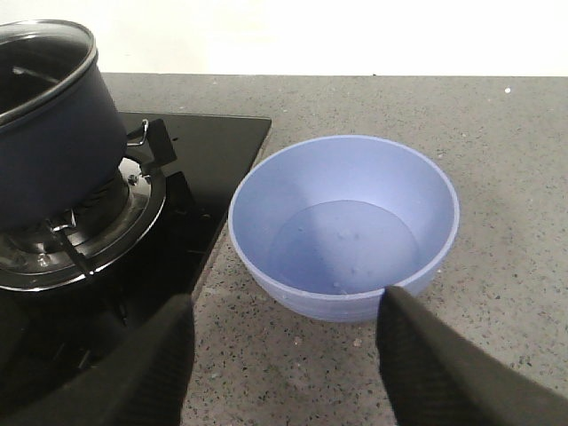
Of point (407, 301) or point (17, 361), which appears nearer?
point (407, 301)

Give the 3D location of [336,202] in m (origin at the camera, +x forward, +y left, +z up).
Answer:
(0.349, -0.040, 0.001)

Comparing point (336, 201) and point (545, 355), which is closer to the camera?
point (545, 355)

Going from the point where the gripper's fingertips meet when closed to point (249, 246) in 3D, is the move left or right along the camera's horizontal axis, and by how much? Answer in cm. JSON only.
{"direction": "left", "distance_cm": 2.8}

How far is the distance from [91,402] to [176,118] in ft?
1.54

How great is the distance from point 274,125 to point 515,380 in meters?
0.43

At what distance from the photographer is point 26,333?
326mm

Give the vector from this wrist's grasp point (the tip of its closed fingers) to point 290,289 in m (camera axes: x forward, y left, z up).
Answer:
(0.123, -0.001, -0.016)

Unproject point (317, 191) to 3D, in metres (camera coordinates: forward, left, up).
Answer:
(0.347, -0.024, 0.010)

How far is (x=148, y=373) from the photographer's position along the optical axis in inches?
3.15

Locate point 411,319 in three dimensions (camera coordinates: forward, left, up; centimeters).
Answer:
(9.3, -2.7, -2.5)

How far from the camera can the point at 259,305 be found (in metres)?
0.32

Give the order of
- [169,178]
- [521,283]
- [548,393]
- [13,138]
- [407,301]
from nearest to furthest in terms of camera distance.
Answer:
[548,393] → [407,301] → [13,138] → [521,283] → [169,178]

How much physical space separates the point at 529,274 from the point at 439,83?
0.26 meters

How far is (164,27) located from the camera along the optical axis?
1.813 feet

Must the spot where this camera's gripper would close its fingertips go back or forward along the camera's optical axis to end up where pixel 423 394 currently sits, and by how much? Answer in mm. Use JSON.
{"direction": "back", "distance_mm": 32}

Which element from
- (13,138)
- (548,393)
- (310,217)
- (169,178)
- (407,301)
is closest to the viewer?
(548,393)

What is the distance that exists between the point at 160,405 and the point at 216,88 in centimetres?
50.9

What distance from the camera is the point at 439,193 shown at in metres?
0.29

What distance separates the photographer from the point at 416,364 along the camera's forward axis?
0.290 feet

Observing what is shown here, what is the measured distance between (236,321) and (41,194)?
0.529 feet

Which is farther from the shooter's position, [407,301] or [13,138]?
[13,138]

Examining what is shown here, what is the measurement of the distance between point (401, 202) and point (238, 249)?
132mm

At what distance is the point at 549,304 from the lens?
0.29 meters

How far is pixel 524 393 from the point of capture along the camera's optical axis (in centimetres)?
6.7

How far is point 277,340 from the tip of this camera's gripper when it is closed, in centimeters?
19.3

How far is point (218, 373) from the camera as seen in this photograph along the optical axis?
0.949ft
